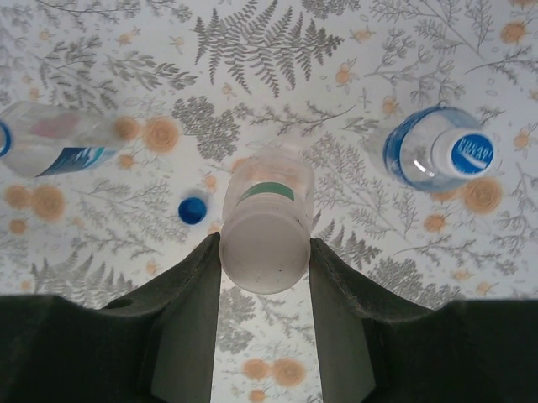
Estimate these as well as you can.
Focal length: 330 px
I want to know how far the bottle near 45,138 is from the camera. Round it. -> approximately 27 cm
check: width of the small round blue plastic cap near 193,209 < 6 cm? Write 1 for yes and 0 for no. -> 1
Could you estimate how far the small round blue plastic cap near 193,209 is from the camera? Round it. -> approximately 38 cm
